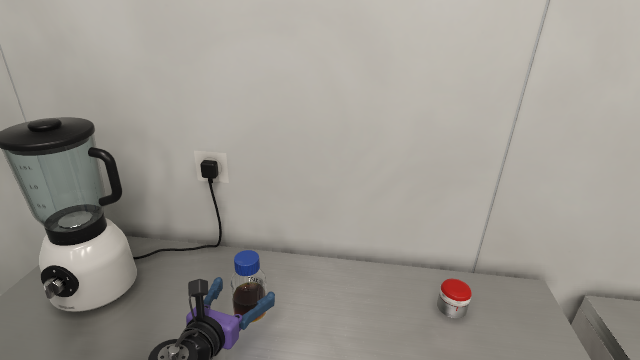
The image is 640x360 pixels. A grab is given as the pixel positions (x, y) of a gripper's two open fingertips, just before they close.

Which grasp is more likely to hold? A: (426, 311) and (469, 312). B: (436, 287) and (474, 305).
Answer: B

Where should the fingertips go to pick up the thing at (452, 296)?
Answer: [[434, 292], [474, 305]]

